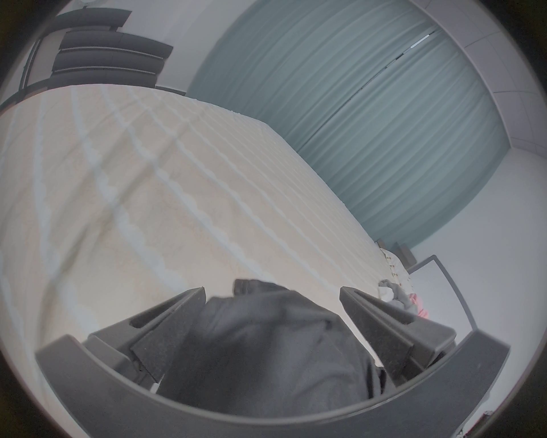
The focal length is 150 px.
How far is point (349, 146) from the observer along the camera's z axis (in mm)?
1160

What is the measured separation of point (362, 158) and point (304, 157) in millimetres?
540

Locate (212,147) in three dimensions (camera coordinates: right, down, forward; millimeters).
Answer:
(-133, -158, 295)

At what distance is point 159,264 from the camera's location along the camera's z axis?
11.1 cm

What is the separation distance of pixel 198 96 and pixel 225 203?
210.5 cm

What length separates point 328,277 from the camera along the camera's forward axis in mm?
288

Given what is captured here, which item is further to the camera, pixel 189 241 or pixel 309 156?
pixel 309 156

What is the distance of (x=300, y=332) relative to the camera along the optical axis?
0.493 feet

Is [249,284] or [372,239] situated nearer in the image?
[249,284]

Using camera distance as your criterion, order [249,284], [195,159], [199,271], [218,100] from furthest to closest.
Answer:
[218,100] → [195,159] → [249,284] → [199,271]

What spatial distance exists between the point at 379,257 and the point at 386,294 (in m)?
0.596

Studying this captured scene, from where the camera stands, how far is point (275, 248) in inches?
9.23

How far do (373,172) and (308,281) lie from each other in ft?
4.571

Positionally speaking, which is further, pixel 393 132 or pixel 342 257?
pixel 393 132

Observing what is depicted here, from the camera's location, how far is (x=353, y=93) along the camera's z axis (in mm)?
955

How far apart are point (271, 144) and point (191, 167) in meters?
0.578

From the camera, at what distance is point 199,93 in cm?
138.8

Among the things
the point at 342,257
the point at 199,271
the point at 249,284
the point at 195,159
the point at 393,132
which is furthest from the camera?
the point at 393,132

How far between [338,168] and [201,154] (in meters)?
1.305

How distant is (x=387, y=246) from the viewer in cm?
146.6

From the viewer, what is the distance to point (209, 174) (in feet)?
0.763

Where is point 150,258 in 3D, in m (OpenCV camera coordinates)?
(-0.111, 0.036, 0.108)

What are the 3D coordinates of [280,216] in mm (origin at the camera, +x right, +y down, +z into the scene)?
(16, -6, 308)
